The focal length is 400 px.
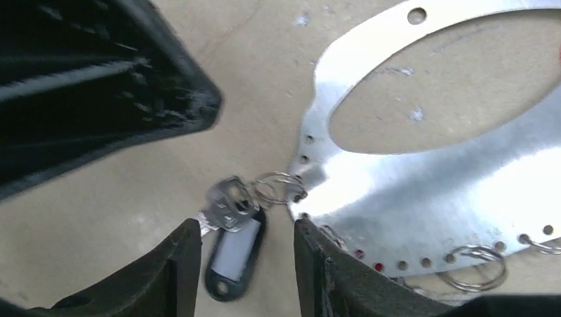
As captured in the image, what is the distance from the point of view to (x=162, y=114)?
3.95 inches

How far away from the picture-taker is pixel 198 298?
18.3 cm

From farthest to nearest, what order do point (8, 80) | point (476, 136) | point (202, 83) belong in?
point (476, 136)
point (202, 83)
point (8, 80)

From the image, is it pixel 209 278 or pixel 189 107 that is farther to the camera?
pixel 209 278

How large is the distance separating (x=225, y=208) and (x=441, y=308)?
0.421ft

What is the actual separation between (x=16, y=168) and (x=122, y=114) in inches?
1.00

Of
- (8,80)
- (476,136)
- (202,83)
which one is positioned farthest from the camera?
(476,136)

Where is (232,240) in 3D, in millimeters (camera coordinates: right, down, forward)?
(-23, 39, 184)

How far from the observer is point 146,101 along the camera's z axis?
0.095m

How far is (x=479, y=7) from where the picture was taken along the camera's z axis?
18.9 cm

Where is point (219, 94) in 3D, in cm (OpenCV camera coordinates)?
(-1.7, -1.7, 10.9)

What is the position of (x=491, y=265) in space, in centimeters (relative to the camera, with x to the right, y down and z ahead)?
(8.9, 4.5, 17.1)

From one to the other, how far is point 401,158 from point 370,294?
0.368 feet

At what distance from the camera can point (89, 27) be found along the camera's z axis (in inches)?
3.03

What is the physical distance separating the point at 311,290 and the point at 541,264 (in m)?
0.114

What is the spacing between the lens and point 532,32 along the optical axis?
185mm

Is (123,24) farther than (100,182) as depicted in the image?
No

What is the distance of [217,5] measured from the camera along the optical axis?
0.205 m

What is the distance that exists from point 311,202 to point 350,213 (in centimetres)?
1.8

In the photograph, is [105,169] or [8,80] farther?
[105,169]

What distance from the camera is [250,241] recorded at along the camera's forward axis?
0.600 ft

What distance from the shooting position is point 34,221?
19.9 cm
